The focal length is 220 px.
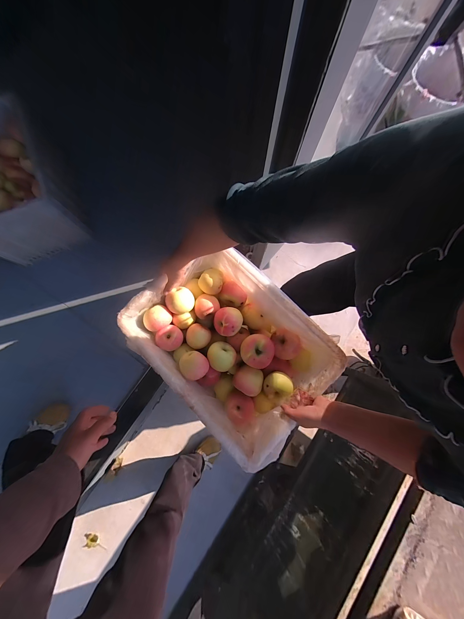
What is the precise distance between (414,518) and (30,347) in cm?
142.5

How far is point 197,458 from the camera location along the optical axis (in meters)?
0.905

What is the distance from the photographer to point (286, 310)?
574 millimetres

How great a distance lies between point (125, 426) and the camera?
976 mm

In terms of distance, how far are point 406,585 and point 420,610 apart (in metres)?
0.055

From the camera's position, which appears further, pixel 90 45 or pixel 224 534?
pixel 224 534

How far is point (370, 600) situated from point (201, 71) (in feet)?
4.279

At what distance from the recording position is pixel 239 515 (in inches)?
35.99

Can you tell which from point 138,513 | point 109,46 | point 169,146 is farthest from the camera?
point 138,513

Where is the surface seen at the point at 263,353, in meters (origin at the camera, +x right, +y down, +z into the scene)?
(0.084, 0.116, 0.581)

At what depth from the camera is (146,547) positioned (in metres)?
0.508

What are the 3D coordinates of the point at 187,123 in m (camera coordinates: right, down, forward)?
(-0.120, -0.502, 0.594)

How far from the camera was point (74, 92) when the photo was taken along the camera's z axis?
0.668 m

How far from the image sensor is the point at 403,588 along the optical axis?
1.860ft

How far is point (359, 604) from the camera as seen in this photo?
22.28 inches

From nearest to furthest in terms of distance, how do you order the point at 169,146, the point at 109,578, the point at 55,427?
the point at 109,578 → the point at 169,146 → the point at 55,427

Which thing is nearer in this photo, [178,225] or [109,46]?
[109,46]

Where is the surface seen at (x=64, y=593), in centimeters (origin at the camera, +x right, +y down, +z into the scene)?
(-64.9, 110.2, 85.6)

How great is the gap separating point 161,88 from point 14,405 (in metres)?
1.167

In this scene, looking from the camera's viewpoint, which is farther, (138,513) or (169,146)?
(138,513)

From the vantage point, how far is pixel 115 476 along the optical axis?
920mm

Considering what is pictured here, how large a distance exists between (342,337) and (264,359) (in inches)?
27.65

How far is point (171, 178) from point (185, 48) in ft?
1.357
